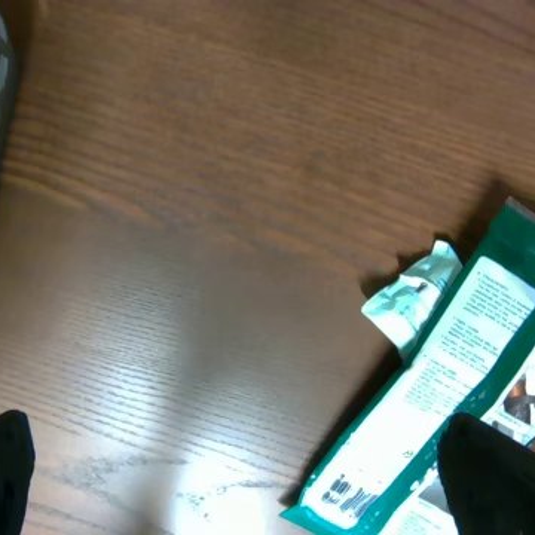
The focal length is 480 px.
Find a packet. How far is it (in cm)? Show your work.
Pixel: (399, 309)
Edge pixels: (383, 331), (461, 264)
Size in pixels = √((461 − 383)² + (331 − 264)²) = 103 px
Actual size ≈ 7.6 cm
Depth = focal length × actual size ÷ size in pixels = 480 × 7.6 ÷ 103 = 35.4 cm
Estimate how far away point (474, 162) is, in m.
0.368
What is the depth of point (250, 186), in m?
0.367
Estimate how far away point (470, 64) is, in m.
0.357
